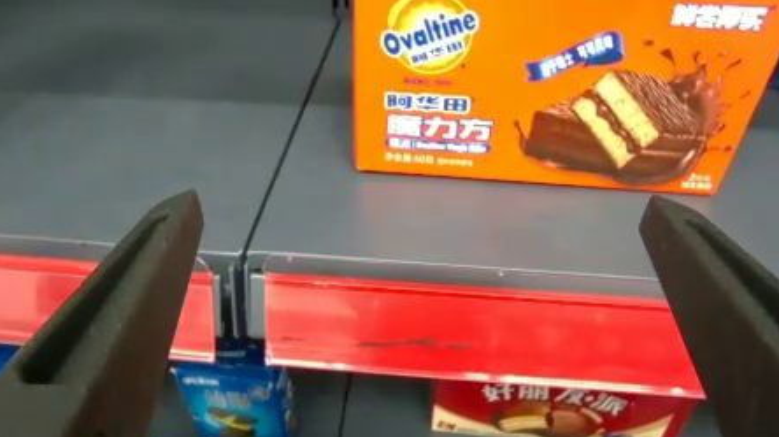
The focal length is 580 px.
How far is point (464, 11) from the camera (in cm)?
23.6
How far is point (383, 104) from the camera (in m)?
0.265
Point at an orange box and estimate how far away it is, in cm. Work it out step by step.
Location: (572, 64)
Endpoints: (355, 53), (769, 75)
Apparent span = √((769 - 355)² + (75 - 53)²) = 415 px
Actual span ≈ 17.3 cm
Distance from the camera = focal length × actual span / apparent span = 580 × 17.3 / 415 = 24.2 cm
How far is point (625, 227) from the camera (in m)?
0.256
